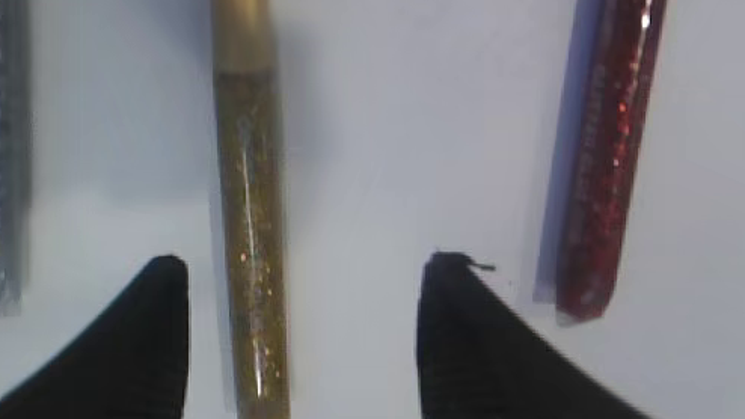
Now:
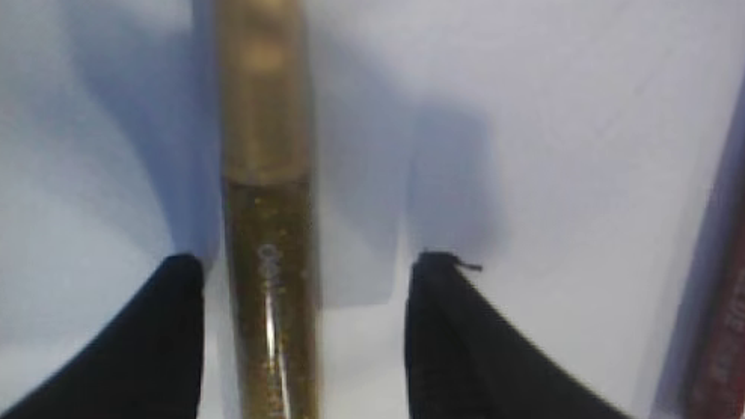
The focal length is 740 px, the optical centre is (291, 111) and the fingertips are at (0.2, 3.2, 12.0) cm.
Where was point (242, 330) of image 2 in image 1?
[225, 186]
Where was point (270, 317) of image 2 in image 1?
[246, 175]
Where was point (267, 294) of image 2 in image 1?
[244, 155]
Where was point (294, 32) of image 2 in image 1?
out of view
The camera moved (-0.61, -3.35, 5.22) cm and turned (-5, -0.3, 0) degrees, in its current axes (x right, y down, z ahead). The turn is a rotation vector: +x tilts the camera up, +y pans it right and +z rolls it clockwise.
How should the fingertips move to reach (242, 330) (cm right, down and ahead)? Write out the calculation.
Match in image 1: (225, 186)
Lens distortion: small
With the camera's turn undone = (225, 186) rotated by (5, 0.3, 0) degrees = (229, 121)
Disparity in y = 121 − 330 = -209 px
Pixels from centre = 121 − 111 = 10 px
Depth = (focal length × move down − pixels from centre × move ahead) ÷ disparity = (740 × (-3.35) − 10 × 5.22) ÷ (-209) = (-2479 − 52.2) ÷ (-209) = -2531.2 ÷ (-209) = 12.1 cm
Right of the camera = (x − centre x) × depth ÷ focal length = (242 − 291) × 12.1 ÷ 740 = -0.8 cm
Down from the camera = (y − centre y) × depth ÷ focal length = (330 − 111) × 12.1 ÷ 740 = 3.6 cm
From the fingertips = (right, down, depth) − fingertips = (-0.8, 3.6, 12.1) − (0.2, 3.2, 12.0) = (-1.0, 0.4, 0.1) cm
Between the fingers? yes
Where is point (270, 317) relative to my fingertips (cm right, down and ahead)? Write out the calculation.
Match in image 1: (246, 175)
Lens distortion: small
With the camera's turn undone = (246, 175) rotated by (5, 0.3, 0) degrees = (250, 110)
Disparity in y = 110 − 317 = -207 px
Pixels from centre = 110 − 111 = -1 px
Depth = (focal length × move down − pixels from centre × move ahead) ÷ disparity = (740 × (-3.35) − (-1) × 5.22) ÷ (-207) = (-2479 − (-5.22)) ÷ (-207) = -2473.78 ÷ (-207) = 12.0 cm
Right of the camera = (x − centre x) × depth ÷ focal length = (270 − 291) × 12.0 ÷ 740 = -0.3 cm
Down from the camera = (y − centre y) × depth ÷ focal length = (317 − 111) × 12.0 ÷ 740 = 3.3 cm
From the fingertips = (right, down, depth) − fingertips = (-0.3, 3.3, 12.0) − (0.2, 3.2, 12.0) = (-0.5, 0.1, 0.0) cm
Between the fingers? yes
